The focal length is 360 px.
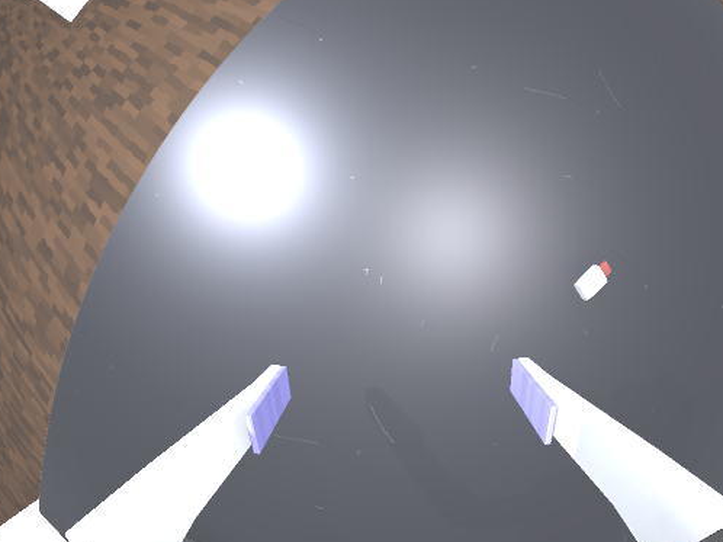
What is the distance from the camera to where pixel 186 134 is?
0.187 meters

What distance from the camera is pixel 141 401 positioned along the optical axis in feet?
0.643

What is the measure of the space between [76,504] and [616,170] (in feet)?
1.695

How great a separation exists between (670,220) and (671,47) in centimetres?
14.7

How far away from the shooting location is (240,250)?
18.6 cm

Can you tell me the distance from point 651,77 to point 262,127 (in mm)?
263

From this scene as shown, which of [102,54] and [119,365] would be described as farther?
[102,54]

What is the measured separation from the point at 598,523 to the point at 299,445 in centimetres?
22.9

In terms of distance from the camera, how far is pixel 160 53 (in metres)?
0.843

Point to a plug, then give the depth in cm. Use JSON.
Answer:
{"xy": [593, 281], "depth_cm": 16.6}

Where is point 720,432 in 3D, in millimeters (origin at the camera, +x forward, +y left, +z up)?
(165, -298, -143)

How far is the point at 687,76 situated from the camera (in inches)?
6.23

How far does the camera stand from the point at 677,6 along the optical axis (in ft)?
0.505

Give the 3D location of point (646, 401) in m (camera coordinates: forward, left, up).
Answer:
(0.171, -0.188, -0.090)

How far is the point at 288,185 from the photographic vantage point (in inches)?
7.21

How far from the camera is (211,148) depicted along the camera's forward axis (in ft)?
0.610
